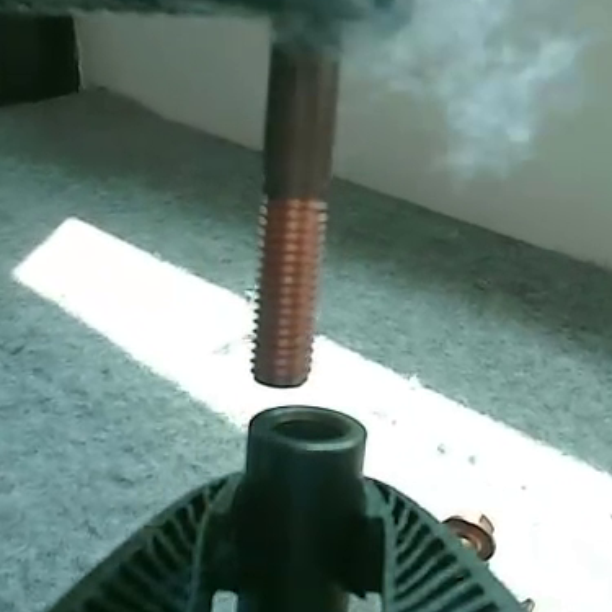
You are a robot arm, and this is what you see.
What depth does the camera see the copper bolt shaft at (x=304, y=64) at? No need to be exact. Reply in plain English. Answer: The copper bolt shaft at (x=304, y=64) lies at roughly 93 millimeters from the camera.
How long is the copper bolt shaft at (x=304, y=64) physically? No need to be exact. Reply in plain English. Answer: The maximum extent of the copper bolt shaft at (x=304, y=64) is roughly 46 millimeters.
